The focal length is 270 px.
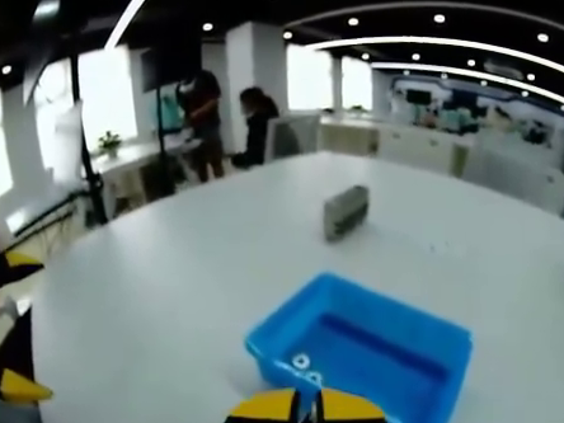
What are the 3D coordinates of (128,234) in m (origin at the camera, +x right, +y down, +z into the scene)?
(-0.349, 0.038, 0.542)

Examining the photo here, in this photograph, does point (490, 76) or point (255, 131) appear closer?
point (255, 131)

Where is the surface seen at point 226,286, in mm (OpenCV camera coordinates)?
(-76, 100, 351)

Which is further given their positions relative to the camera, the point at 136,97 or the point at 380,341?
the point at 136,97

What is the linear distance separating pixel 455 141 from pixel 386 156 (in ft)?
2.400

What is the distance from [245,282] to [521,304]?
0.404 metres

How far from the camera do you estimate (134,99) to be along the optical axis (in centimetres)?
345.7

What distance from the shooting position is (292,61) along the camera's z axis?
4696 mm

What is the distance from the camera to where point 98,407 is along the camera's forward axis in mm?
171

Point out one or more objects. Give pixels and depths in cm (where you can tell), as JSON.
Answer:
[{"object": "small ring", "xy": [301, 365]}, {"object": "blue container", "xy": [403, 346], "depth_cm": 22.2}, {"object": "grey block", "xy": [346, 212], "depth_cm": 43.9}]

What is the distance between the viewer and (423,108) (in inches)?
177.27

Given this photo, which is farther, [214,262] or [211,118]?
[211,118]

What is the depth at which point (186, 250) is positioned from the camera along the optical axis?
17.80 inches

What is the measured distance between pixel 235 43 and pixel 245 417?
442.9 centimetres

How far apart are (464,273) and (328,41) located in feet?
18.117

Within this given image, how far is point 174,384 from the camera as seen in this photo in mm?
208

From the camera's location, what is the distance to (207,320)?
0.955 ft

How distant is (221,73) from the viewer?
163.47 inches
